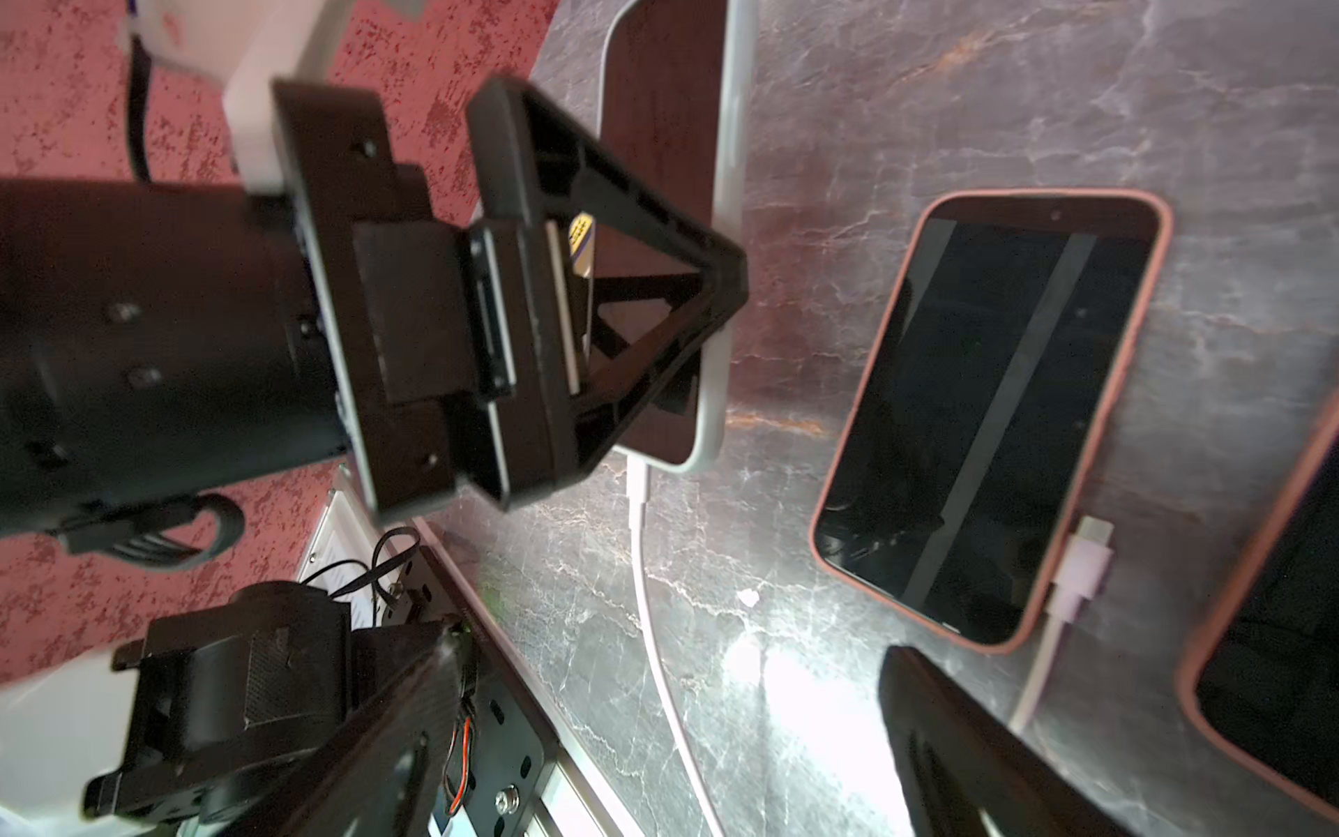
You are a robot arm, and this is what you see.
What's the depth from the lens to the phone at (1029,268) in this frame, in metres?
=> 0.170 metres
